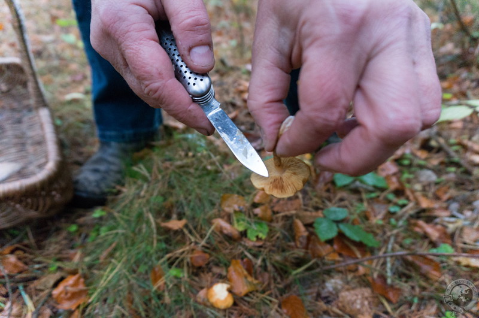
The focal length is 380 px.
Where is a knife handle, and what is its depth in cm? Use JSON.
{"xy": [183, 70], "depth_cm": 22.0}
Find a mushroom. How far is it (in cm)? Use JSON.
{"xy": [282, 172], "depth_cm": 24.0}
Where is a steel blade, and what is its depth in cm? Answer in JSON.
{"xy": [235, 139], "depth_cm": 22.4}
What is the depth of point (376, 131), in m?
0.171
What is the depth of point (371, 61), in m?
0.180
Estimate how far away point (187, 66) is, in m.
0.220
